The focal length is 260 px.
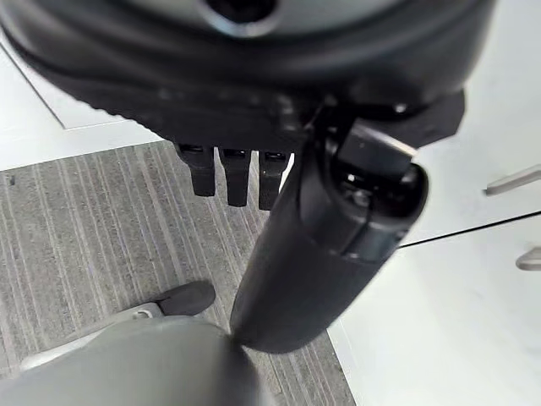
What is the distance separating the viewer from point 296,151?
0.237ft

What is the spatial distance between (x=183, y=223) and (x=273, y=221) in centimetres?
60.9

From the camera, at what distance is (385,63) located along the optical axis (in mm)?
45

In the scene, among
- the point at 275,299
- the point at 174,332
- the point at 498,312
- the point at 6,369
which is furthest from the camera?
the point at 6,369

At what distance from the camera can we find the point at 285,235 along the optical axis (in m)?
0.06

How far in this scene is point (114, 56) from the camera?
4.5 cm

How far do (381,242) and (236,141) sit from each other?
48 mm

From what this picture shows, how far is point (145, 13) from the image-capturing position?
0.131 ft

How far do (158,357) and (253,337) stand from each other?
1.39 inches

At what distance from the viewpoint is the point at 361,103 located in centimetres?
5.2

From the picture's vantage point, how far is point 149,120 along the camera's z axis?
65 mm

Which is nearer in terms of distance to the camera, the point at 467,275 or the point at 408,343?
the point at 467,275

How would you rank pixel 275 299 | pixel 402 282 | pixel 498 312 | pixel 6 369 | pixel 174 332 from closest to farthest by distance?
1. pixel 275 299
2. pixel 174 332
3. pixel 498 312
4. pixel 402 282
5. pixel 6 369

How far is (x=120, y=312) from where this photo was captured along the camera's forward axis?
1.794 feet

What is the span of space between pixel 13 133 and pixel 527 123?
0.74 metres

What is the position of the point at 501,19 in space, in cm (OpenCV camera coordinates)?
(14.2, -12.4, 16.2)

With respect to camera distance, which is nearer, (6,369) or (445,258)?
(445,258)

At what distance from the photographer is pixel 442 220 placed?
0.847 ft

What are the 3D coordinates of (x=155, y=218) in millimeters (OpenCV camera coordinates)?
(-299, 13, 614)

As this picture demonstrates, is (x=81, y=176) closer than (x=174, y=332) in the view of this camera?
No

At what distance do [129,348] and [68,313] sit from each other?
59.3 centimetres

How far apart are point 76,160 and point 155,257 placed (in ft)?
0.96

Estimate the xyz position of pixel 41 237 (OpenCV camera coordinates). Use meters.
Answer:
(-0.507, 0.051, 0.547)
